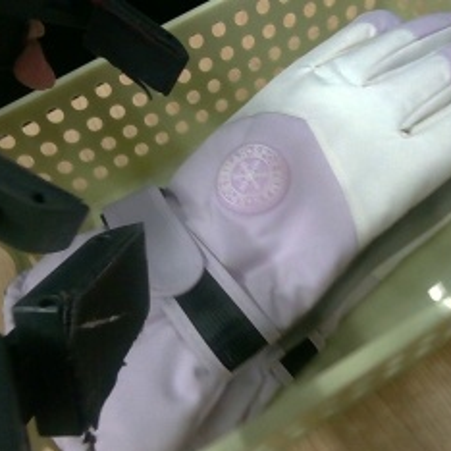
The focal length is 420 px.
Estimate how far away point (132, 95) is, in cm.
24.5
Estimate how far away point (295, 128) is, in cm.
16.8
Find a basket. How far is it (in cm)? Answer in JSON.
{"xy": [103, 139], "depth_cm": 25.3}
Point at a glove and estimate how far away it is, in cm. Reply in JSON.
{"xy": [378, 114], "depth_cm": 16.3}
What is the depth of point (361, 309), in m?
0.20
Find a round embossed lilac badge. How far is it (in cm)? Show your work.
Pixel: (253, 170)
Endpoints: (218, 179), (288, 179)
Size in the image = 288 - 218 = 70 px
True size ≈ 2.8 cm
Distance = focal length * true size / size in the image = 420 * 2.8 / 70 = 16.8 cm
